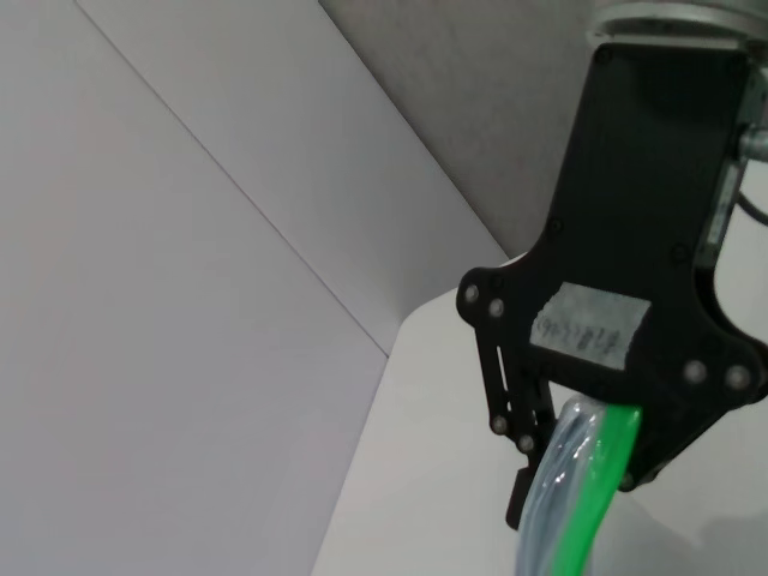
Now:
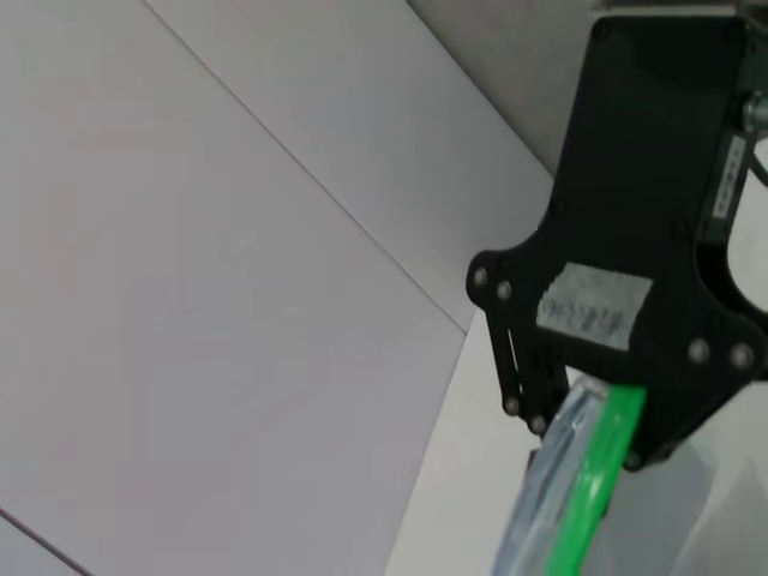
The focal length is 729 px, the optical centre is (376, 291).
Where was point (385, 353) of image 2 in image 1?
[309, 372]
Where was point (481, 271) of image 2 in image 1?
[473, 288]
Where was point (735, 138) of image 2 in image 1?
[731, 168]
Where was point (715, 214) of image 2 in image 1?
[709, 240]
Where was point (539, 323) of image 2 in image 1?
[533, 341]
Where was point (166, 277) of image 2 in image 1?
[86, 284]
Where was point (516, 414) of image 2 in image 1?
[503, 433]
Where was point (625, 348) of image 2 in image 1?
[621, 368]
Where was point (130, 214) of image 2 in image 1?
[50, 215]
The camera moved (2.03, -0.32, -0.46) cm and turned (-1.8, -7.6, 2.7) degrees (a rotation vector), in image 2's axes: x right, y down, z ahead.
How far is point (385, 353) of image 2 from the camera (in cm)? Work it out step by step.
Same point in image 1: (309, 372)
Lens distortion: small
With the camera's turn undone = (309, 372) rotated by (1.8, 7.6, -2.7) degrees = (409, 349)
Parallax in x = 409 - 385 = 24 px
Pixels from centre = 409 - 376 = 33 px
Depth = (focal length · move right - pixels from centre · move ahead) / parallax = (729 · 2.03 - 33 · (-0.46)) / 24 = (1479.87 - (-15.18)) / 24 = 1495.05 / 24 = 62.3 cm
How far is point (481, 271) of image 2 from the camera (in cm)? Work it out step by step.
Same point in image 1: (473, 288)
Lens distortion: small
With the camera's turn undone = (473, 288) rotated by (1.8, 7.6, -2.7) degrees = (573, 258)
Parallax in x = 573 - 481 = 92 px
Pixels from centre = 573 - 376 = 197 px
Depth = (focal length · move right - pixels from centre · move ahead) / parallax = (729 · 2.03 - 197 · (-0.46)) / 92 = (1479.87 - (-90.62)) / 92 = 1570.49 / 92 = 17.1 cm
